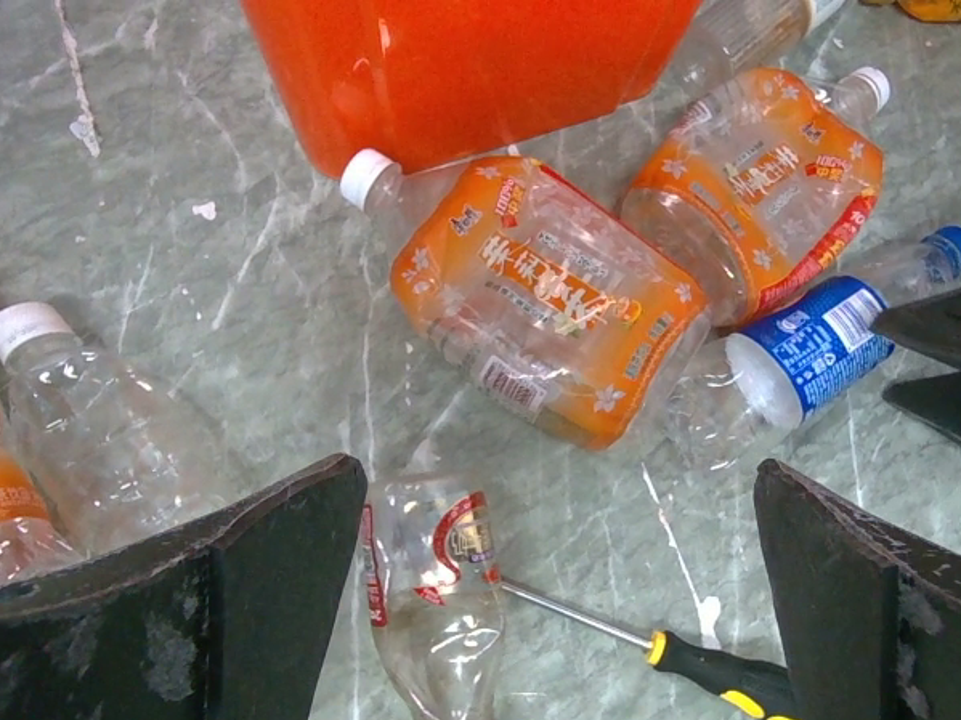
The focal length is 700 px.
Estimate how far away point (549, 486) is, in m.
0.380
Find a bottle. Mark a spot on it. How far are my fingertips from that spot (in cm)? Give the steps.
Where the fingertips would meet: pixel (556, 470), depth ≈ 14.9 cm
Bottle: pixel (130, 464), depth ≈ 32.6 cm
Ahead = object depth - fingertip depth = 32.6 - 14.9 = 17.7 cm
Right of the fingertips ≈ -21.0 cm
Down from the fingertips ≈ 1.8 cm
Distance = sqrt(ahead^2 + right^2 + down^2) = sqrt(17.7^2 + (-21.0)^2 + 1.8^2) = 27.5 cm
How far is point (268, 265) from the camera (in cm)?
38.0
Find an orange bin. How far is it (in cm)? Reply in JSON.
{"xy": [429, 80], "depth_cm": 33.5}
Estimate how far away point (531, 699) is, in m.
0.353
